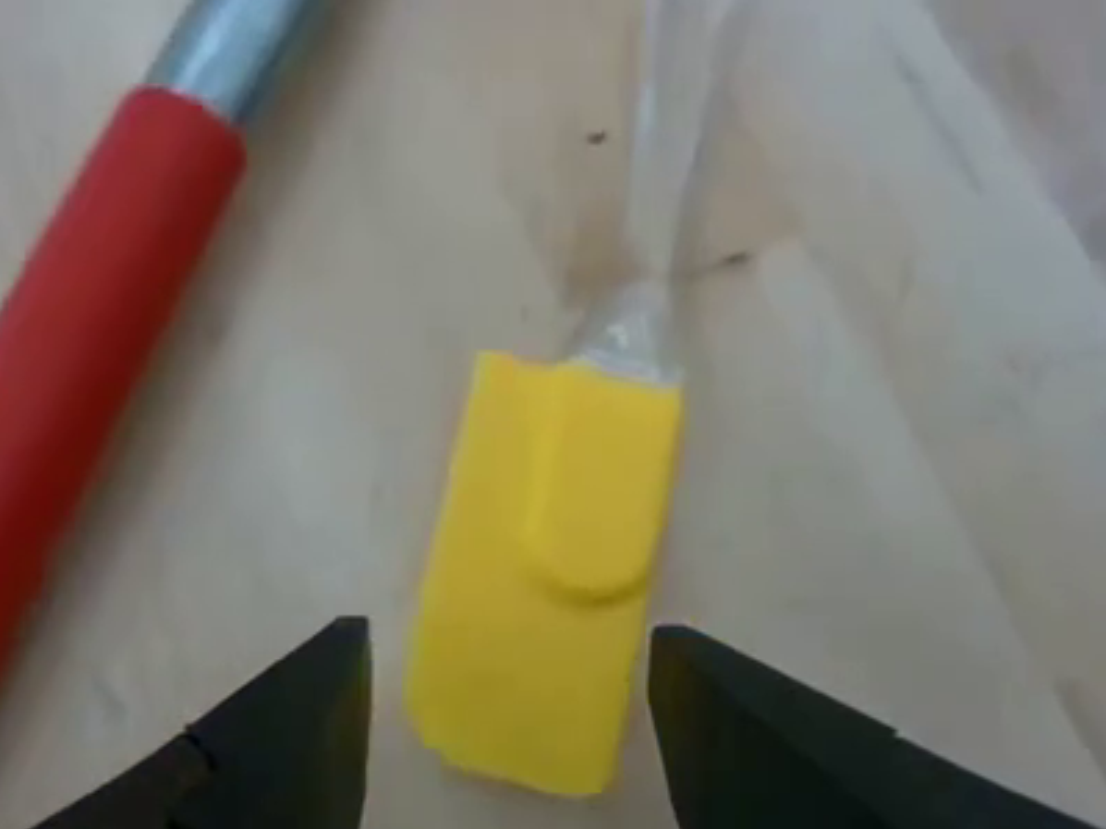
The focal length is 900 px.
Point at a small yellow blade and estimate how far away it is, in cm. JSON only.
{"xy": [555, 503], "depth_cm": 13.0}
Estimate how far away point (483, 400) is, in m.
0.136
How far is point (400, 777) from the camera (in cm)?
12.4
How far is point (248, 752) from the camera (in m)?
0.072
